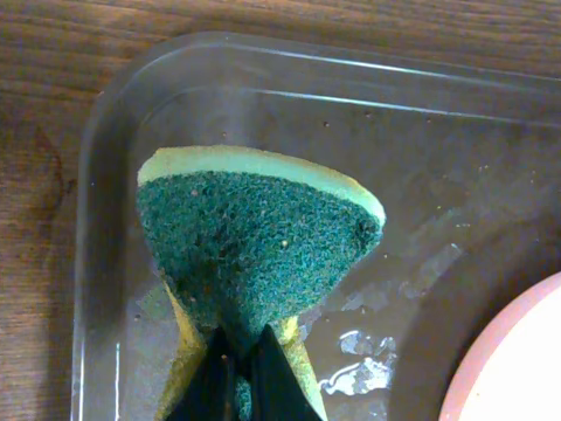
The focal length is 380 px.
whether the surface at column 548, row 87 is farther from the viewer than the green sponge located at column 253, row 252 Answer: yep
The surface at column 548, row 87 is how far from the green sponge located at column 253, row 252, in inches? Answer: approx. 6.4 in
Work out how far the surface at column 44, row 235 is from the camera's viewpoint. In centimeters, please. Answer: approx. 13.3 cm
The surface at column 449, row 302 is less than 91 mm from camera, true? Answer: nope
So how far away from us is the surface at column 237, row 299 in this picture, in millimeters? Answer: approx. 92 mm
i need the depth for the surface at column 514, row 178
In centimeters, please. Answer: approx. 18.3 cm
